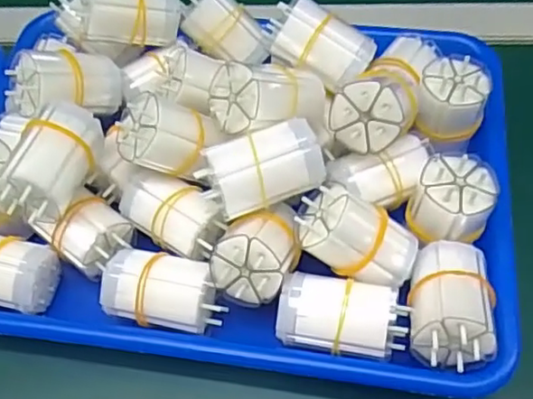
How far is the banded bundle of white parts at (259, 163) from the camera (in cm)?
32.0
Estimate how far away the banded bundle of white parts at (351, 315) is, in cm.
31.8
